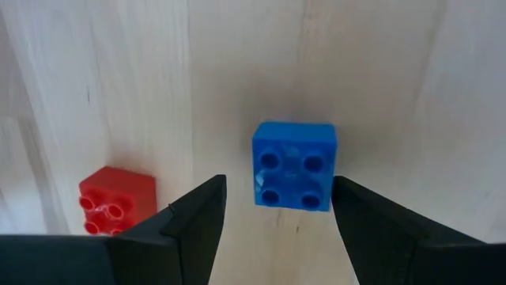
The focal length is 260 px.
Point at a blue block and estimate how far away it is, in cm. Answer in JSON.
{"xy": [294, 146], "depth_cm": 9.5}
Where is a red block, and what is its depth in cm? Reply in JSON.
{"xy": [118, 191], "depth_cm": 12.9}
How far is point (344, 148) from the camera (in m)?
0.11
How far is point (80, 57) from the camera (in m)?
0.12
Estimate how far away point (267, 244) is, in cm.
14.5
